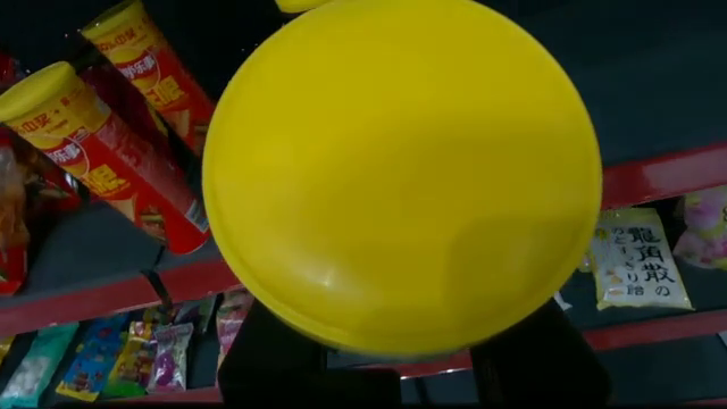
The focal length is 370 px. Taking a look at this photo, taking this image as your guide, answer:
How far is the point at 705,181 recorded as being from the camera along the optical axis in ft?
0.994

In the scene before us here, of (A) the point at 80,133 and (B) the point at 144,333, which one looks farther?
(B) the point at 144,333

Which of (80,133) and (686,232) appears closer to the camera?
(80,133)

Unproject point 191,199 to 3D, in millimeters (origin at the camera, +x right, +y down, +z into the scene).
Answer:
(-186, -15, 390)

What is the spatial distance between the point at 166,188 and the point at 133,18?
18.2 centimetres

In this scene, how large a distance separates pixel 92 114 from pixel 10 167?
0.369 metres

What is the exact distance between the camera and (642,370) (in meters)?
0.872

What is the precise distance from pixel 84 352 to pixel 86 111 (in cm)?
85.9

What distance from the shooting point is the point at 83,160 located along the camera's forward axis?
0.311 m

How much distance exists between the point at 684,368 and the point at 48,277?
123.8 centimetres

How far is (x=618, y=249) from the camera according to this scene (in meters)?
0.656

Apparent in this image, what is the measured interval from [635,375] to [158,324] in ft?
3.778

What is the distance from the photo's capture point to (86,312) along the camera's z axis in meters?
0.450

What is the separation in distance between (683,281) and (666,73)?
437 millimetres

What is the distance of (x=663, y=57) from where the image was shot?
370mm

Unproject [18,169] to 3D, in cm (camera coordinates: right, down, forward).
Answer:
(-51.5, -6.5, 54.0)

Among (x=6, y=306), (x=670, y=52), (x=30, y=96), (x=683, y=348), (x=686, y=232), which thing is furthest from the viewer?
(x=683, y=348)

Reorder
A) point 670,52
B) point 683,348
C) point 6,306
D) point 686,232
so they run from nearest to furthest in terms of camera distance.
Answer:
1. point 670,52
2. point 6,306
3. point 686,232
4. point 683,348

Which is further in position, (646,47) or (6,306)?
(6,306)

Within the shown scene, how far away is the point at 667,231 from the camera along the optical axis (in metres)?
0.659

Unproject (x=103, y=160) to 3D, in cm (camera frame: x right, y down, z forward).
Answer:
(-23.0, -4.6, 32.0)

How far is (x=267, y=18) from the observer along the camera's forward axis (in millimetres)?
514

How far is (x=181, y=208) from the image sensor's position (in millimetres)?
379
